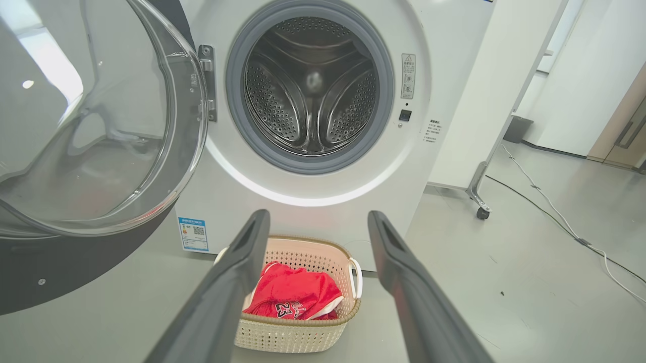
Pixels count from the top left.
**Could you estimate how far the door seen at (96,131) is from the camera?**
Looks like 12.0 in.

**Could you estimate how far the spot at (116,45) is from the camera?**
Looks like 11.4 in.

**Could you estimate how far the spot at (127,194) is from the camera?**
Looks like 13.3 in.

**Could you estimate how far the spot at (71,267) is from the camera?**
Looks like 11.7 in.

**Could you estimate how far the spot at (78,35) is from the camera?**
Looks like 9.7 in.

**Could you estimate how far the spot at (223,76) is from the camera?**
Looks like 18.4 in.

